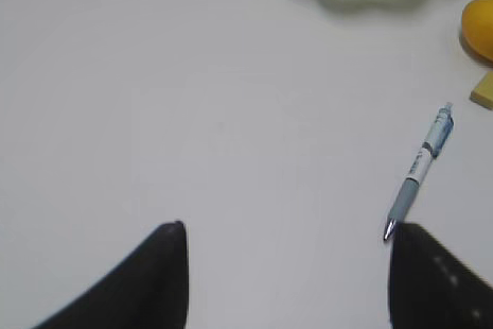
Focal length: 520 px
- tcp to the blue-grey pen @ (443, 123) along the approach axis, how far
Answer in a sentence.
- In the gripper's forward direction, the gap from the tips to the blue-grey pen @ (443, 123) measures 12.2 in.
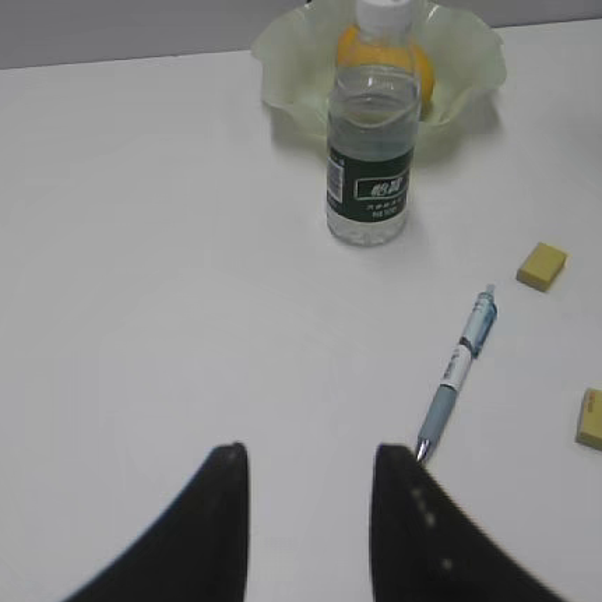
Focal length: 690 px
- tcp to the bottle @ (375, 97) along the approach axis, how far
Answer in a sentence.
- In the gripper's forward direction, the gap from the tips to the bottle @ (375, 97) measures 13.3 in.
